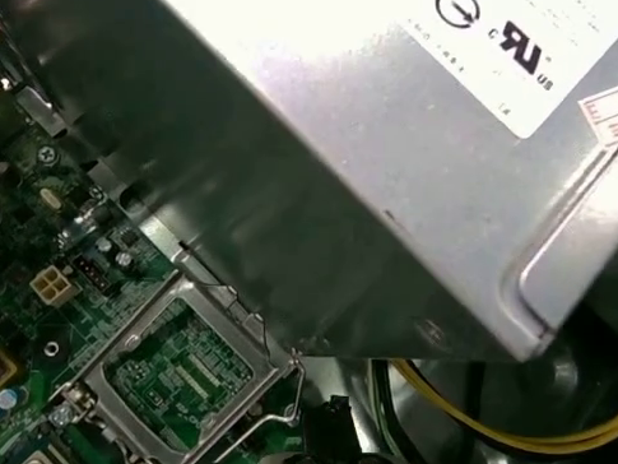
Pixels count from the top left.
Q1. Depth check: which is nearer the camera, the spot at pixel (306, 349) or the white label at (515, 4)?
A: the white label at (515, 4)
B: the spot at pixel (306, 349)
A1. A

Q2. How far is the spot at pixel (28, 379) located from the white label at (515, 4)?
A: 4 centimeters
B: 18 centimeters
C: 35 centimeters
D: 9 centimeters
A2. B

Q3. Which is closer: the spot at pixel (114, 64), the spot at pixel (28, 379)?
A: the spot at pixel (28, 379)
B: the spot at pixel (114, 64)
A3. B

Q4. Answer this for the image: the spot at pixel (530, 152) closer to the camera than the spot at pixel (50, 239)?
A: Yes
B: No
A4. A

